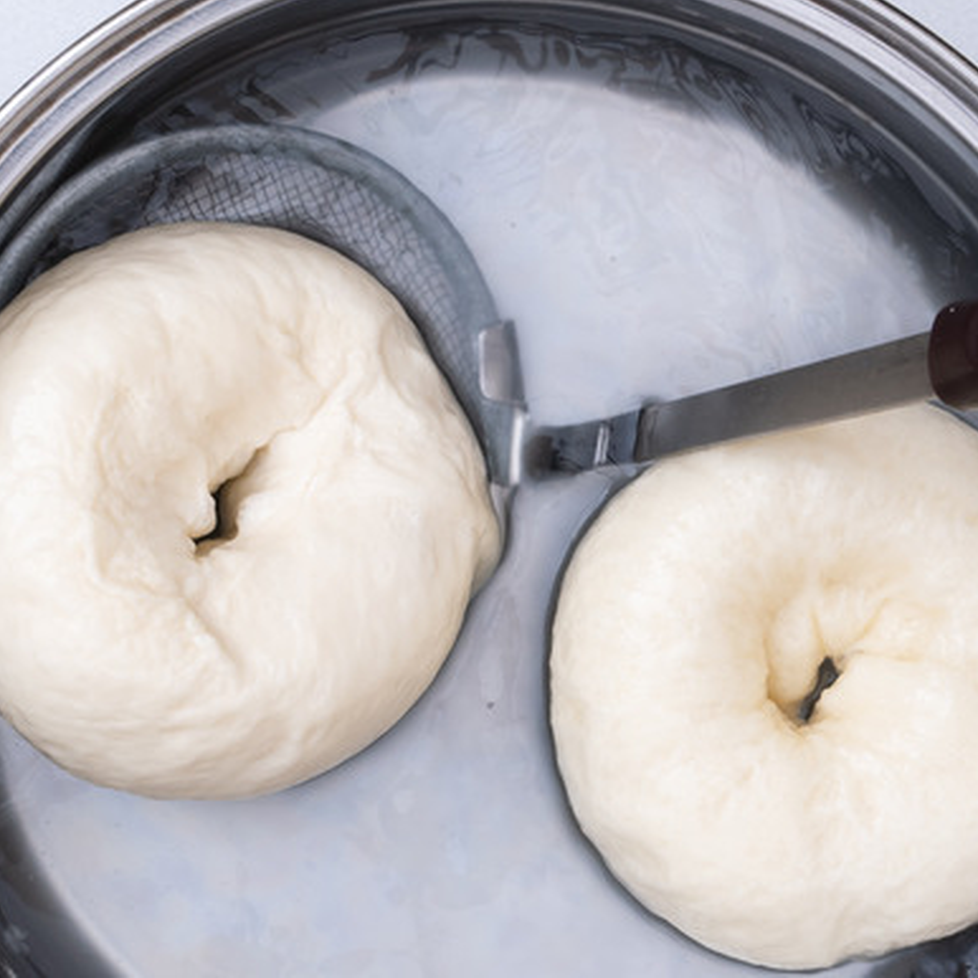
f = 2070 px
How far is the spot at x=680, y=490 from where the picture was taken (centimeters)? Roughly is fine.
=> Roughly 43 centimeters from the viewpoint.
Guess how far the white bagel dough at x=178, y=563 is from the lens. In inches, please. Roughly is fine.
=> That's 16 inches.
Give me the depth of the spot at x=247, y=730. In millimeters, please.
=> The camera is 399 millimeters from the spot at x=247, y=730.
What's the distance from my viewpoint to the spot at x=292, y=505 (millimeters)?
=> I'd estimate 415 millimeters.
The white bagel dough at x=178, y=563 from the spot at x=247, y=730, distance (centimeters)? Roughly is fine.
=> Roughly 3 centimeters in a straight line.
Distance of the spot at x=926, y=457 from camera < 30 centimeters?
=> no
